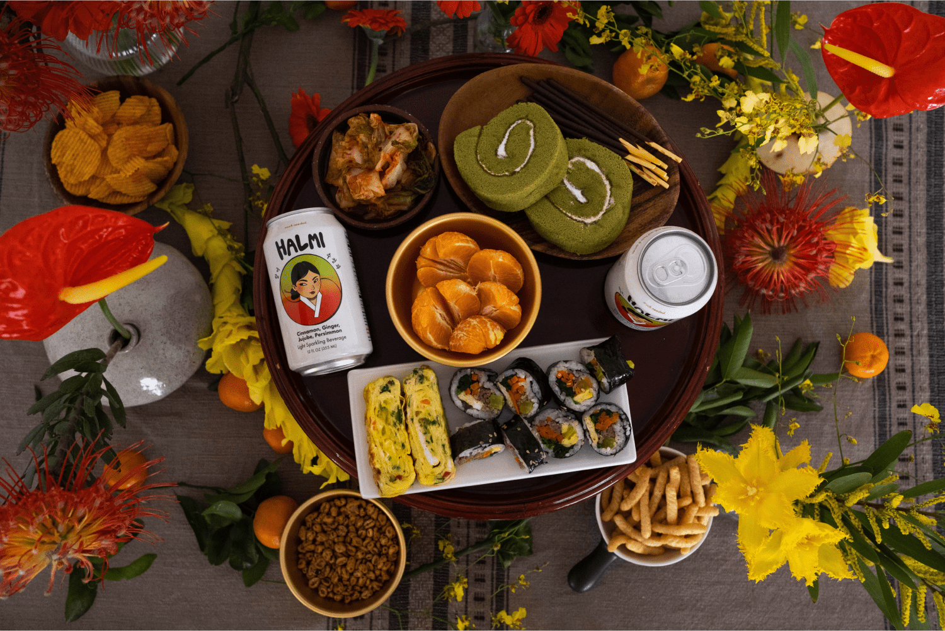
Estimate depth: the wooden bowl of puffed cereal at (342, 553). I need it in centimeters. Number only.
61.3
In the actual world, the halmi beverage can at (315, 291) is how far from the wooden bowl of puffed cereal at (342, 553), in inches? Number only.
11.1
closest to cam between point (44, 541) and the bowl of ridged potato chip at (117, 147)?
point (44, 541)
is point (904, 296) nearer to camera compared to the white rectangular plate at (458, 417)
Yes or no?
No.
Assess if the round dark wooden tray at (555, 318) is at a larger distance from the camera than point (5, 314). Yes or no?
Yes.
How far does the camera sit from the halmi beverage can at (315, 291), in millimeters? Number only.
469
